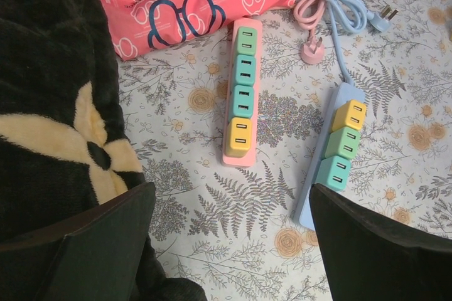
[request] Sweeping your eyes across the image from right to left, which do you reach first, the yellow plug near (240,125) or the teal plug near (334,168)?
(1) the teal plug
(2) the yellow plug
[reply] (1)
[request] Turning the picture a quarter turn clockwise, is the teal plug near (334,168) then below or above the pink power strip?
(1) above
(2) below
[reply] (2)
